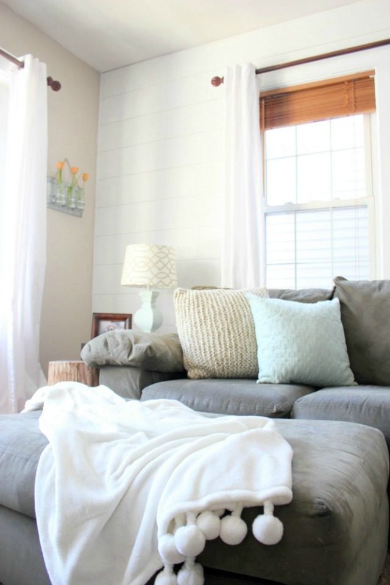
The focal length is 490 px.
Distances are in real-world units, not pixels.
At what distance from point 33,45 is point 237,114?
159 centimetres

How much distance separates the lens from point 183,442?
3.55ft

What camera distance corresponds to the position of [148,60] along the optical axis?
4.06m

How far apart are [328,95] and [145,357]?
7.78 feet

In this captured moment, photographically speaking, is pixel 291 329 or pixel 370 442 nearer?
pixel 370 442

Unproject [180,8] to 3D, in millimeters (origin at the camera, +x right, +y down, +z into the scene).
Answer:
(-100, -1975, 3383)

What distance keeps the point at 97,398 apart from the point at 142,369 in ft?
1.95

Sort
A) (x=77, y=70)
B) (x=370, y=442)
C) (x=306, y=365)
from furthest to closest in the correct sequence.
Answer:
(x=77, y=70), (x=306, y=365), (x=370, y=442)

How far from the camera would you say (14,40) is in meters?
3.42

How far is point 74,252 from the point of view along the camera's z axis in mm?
3943

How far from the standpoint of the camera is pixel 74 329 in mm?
3936

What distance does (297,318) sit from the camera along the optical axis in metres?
2.13

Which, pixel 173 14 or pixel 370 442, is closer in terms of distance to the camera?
pixel 370 442

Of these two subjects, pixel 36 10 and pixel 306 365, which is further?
pixel 36 10

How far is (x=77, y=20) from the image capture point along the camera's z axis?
11.5ft

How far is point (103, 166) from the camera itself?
418cm

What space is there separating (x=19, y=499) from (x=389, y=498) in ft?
3.52

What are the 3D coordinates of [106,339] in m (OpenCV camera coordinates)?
(-0.40, 0.22, 2.23)

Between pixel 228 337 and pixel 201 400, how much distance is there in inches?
15.8

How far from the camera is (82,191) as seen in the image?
397 centimetres

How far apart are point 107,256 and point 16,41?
1699 mm

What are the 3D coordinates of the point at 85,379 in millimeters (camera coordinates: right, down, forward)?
(-542, 428, 2393)

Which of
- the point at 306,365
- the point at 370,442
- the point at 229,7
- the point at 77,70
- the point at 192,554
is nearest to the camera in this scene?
the point at 192,554
